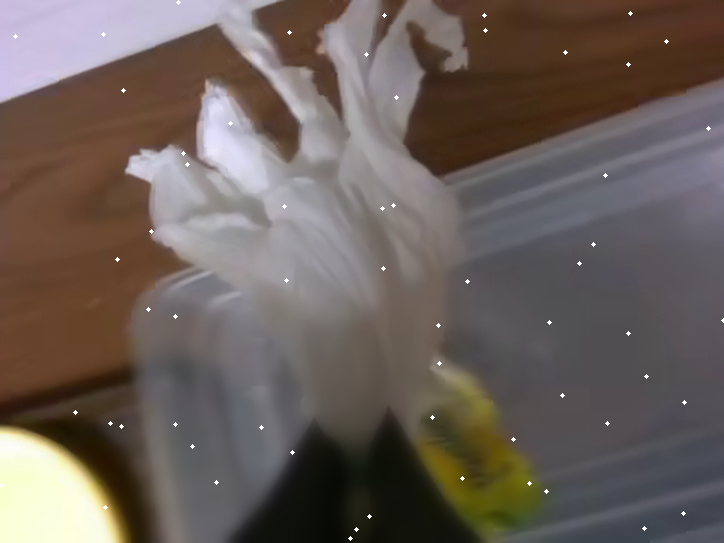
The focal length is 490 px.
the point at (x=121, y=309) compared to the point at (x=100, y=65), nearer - The point at (x=121, y=309)
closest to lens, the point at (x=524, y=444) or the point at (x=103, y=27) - The point at (x=524, y=444)
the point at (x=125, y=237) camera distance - 12.3 inches
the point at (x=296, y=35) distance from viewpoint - 12.9 inches
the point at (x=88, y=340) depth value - 11.8 inches
